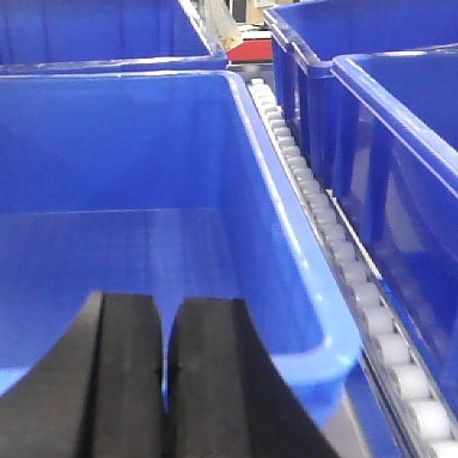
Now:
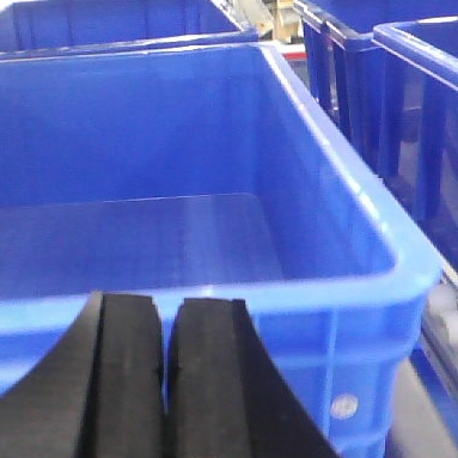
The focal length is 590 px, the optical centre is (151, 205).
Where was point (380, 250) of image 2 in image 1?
[314, 322]
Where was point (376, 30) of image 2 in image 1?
[335, 62]
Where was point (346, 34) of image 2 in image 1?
[309, 59]
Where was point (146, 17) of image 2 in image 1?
[121, 21]
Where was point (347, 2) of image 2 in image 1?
[314, 17]
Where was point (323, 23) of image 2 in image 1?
[289, 43]
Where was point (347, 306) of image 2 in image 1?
hidden
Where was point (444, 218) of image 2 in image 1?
[387, 242]
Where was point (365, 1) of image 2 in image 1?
[332, 15]
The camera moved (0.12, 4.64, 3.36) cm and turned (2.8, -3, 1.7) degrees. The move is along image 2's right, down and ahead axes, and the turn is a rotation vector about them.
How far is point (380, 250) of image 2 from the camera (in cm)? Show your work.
Match in image 1: (314, 322)
Lens distortion: small
Without the rotation = (314, 322) rotated by (-2.8, 3, -1.7) degrees = (354, 349)
Disparity in y = 349 - 250 = 99 px
Pixels from centre = 349 - 205 = 144 px
Depth = (focal length * move down - pixels from centre * move ahead) / disparity = (590 * 4.64 - 144 * 3.36) / 99 = (2737.6 - 483.84) / 99 = 2253.76 / 99 = 22.8 cm
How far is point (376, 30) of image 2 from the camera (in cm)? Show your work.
Match in image 1: (335, 62)
Lens distortion: small
Without the rotation = (335, 62) rotated by (-2.8, 3, -1.7) degrees = (363, 84)
Disparity in y = 84 - 30 = 54 px
Pixels from centre = 84 - 205 = -121 px
Depth = (focal length * move down - pixels from centre * move ahead) / disparity = (590 * 4.64 - (-121) * 3.36) / 54 = (2737.6 - (-406.56)) / 54 = 3144.16 / 54 = 58.2 cm
